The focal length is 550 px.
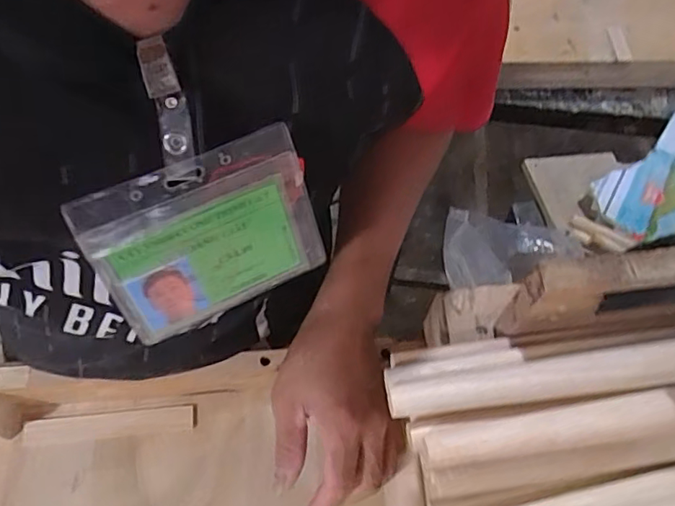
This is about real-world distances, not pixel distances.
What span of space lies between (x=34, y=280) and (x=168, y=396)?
0.691 feet

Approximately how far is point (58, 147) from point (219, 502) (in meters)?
0.37

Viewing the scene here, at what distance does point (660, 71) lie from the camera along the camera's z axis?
86.4cm

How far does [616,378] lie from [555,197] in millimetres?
527

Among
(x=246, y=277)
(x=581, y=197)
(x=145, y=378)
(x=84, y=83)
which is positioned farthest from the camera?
(x=581, y=197)

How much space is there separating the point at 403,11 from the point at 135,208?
0.480 ft

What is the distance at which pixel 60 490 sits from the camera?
49.6 centimetres

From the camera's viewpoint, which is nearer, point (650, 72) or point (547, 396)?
point (547, 396)

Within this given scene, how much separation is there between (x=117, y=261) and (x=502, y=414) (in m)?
0.22

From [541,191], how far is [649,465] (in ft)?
1.81

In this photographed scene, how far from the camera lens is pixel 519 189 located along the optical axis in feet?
5.31

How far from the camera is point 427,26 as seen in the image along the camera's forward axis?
10.02 inches

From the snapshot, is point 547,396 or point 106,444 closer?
point 547,396

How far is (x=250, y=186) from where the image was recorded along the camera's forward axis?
0.25 metres

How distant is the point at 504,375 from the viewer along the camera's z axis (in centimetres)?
33.1

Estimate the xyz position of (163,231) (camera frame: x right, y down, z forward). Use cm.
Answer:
(-7.8, -1.0, 24.6)

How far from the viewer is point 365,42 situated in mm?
249

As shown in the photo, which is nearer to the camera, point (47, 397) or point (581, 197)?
point (47, 397)

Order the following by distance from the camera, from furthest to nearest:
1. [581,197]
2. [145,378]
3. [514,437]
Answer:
[581,197], [145,378], [514,437]

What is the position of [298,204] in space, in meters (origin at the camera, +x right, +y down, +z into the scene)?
(-0.019, -0.024, 0.268)

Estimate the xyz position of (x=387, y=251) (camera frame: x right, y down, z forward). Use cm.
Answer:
(4.2, -0.1, 46.2)

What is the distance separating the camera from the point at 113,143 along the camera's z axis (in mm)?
245

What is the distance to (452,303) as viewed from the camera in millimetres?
430
